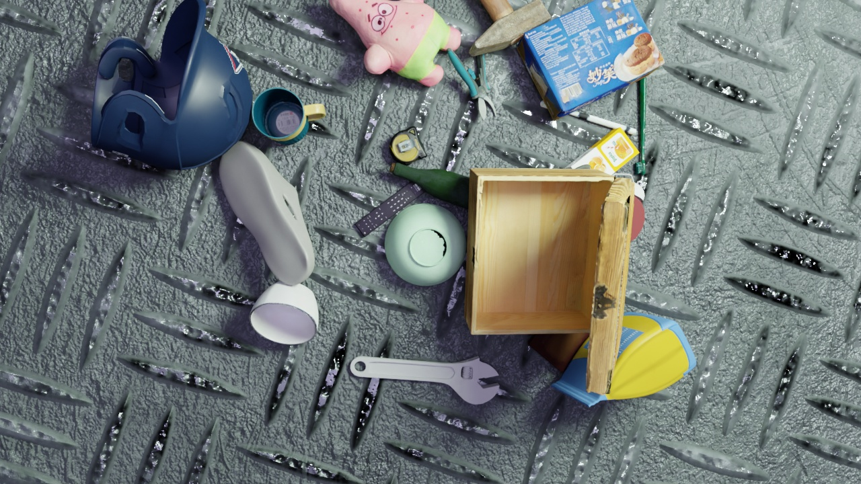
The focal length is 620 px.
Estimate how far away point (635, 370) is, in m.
1.025
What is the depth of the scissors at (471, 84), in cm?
109.9
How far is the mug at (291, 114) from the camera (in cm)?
104.1
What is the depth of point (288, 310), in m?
1.024
